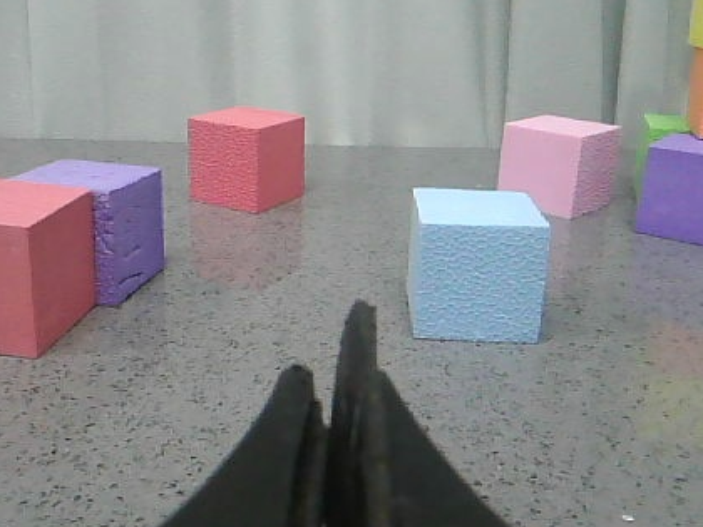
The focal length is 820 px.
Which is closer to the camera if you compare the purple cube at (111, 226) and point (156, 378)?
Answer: point (156, 378)
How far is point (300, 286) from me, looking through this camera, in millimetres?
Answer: 450
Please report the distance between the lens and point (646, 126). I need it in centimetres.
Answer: 62.5
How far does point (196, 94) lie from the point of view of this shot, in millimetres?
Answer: 773
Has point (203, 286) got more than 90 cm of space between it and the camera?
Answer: No.
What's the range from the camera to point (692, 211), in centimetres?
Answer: 54.0
